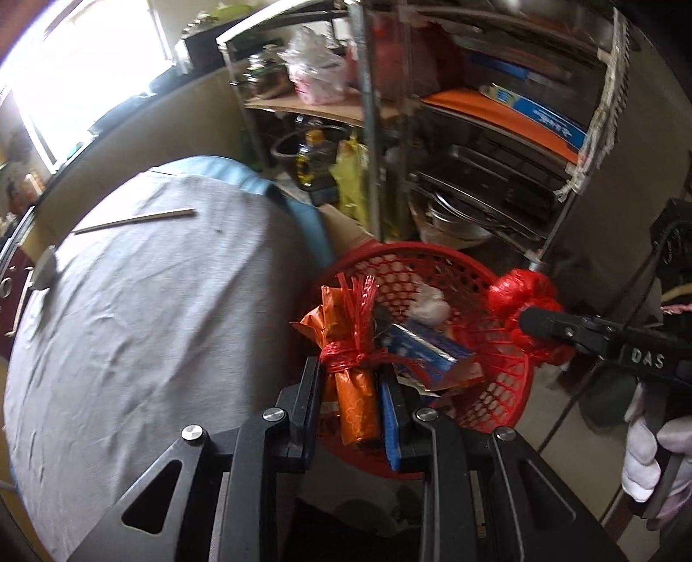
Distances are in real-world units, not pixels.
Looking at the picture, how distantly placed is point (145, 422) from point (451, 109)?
55.1 cm

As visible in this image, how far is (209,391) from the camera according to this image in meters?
0.17

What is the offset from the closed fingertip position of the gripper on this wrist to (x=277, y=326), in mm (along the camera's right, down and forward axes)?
(-52, -12, 70)

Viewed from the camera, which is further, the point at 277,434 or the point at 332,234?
the point at 332,234

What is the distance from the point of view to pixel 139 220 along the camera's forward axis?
332 mm

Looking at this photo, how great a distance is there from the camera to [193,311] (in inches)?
8.30

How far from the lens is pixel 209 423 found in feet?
0.52

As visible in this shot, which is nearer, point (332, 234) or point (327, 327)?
point (327, 327)

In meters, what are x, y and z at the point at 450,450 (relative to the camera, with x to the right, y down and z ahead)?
(0.030, 0.043, 0.062)

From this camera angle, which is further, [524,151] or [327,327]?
[524,151]

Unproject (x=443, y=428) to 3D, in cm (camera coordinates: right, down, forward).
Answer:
(3.1, 4.1, 7.1)

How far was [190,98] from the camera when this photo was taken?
94.1 centimetres

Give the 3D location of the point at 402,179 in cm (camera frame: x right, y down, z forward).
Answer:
(12.1, -25.2, 51.9)

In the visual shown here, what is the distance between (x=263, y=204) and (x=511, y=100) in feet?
1.55

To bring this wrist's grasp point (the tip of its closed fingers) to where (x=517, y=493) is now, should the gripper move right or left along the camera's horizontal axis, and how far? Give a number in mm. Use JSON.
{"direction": "right", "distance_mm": 42}

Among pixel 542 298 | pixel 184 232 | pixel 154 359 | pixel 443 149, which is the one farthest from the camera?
pixel 443 149

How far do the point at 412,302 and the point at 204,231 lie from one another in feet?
0.88

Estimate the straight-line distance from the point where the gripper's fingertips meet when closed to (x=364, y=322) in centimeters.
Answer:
3.1

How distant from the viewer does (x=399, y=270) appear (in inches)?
12.36

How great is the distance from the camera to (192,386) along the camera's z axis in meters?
0.17

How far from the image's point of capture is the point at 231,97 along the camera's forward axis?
3.518 feet

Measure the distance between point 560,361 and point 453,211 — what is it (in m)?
0.38

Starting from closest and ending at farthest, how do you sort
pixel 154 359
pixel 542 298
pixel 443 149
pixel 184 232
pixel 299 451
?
pixel 299 451, pixel 542 298, pixel 154 359, pixel 184 232, pixel 443 149

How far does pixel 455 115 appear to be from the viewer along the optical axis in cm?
32.2

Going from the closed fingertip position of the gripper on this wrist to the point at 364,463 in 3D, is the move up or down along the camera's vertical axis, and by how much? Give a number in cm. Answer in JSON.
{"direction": "down", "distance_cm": 9.5}

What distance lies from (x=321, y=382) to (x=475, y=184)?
0.56 m

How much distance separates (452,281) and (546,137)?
0.953ft
